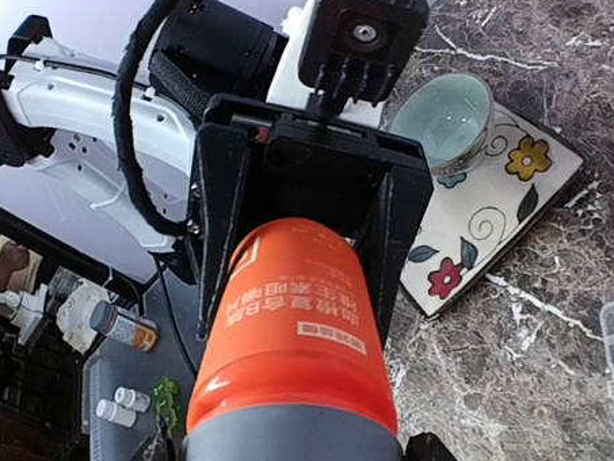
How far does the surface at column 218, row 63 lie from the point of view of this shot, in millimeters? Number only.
245
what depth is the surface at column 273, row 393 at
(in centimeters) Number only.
8.7
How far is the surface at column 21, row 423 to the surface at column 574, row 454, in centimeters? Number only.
316.3
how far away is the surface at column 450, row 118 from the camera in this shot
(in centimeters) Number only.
45.9
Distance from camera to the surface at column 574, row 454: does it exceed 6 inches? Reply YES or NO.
YES.
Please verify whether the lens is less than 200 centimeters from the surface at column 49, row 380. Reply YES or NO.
NO.
